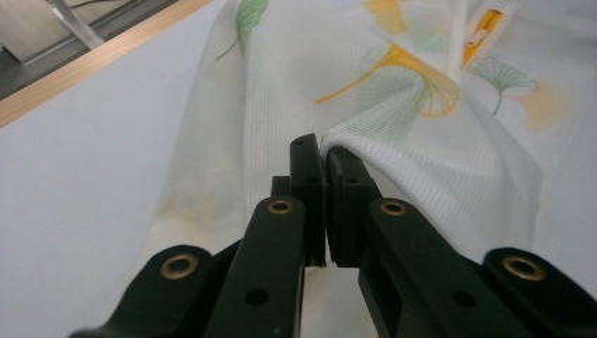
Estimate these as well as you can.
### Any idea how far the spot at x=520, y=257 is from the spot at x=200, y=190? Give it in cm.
18.3 centimeters

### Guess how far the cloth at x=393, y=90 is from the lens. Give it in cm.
18.0 centimeters

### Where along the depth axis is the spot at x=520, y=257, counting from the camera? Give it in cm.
6.2 centimeters

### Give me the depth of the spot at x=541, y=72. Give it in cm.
24.5 centimeters

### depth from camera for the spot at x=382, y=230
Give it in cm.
6.9 centimeters

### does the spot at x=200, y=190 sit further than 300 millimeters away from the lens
No

